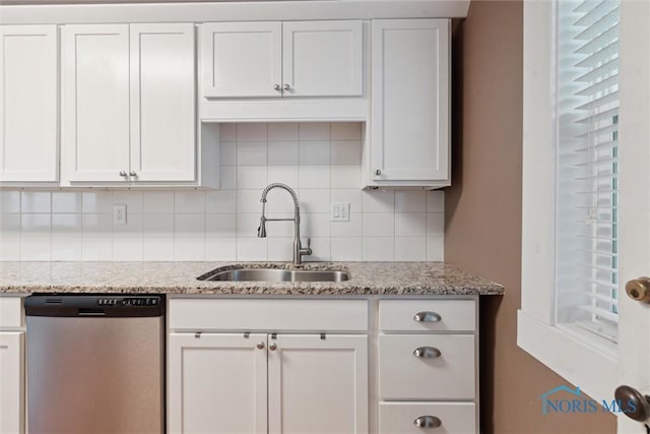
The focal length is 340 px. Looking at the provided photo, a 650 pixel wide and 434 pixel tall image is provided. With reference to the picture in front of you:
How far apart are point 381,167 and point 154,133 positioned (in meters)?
1.14

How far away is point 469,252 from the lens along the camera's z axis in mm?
1606

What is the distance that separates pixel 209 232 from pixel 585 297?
179cm

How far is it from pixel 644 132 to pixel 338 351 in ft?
3.81

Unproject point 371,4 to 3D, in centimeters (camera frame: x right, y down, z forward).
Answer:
(22, -100, 159)

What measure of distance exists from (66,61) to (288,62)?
112 cm

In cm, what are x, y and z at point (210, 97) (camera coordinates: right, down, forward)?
(-56, -59, 167)

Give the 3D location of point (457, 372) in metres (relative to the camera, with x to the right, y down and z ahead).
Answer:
(0.53, 0.62, 1.36)

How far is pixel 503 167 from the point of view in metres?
1.27

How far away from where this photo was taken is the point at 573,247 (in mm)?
943

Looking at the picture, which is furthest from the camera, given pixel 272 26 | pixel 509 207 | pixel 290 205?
pixel 290 205

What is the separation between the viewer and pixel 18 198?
202 centimetres

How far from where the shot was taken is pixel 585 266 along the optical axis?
0.91 m

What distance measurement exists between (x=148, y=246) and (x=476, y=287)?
1.79m

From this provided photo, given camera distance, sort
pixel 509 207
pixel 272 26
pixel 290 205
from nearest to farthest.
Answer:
pixel 509 207 → pixel 272 26 → pixel 290 205

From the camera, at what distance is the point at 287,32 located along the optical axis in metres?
1.65

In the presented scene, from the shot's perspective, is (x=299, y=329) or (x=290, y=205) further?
(x=290, y=205)

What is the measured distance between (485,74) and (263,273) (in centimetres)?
148

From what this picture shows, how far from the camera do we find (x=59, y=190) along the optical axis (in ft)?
6.50

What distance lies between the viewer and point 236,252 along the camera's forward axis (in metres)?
2.03

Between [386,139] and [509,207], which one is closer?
[509,207]

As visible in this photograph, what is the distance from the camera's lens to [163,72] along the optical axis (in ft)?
5.51
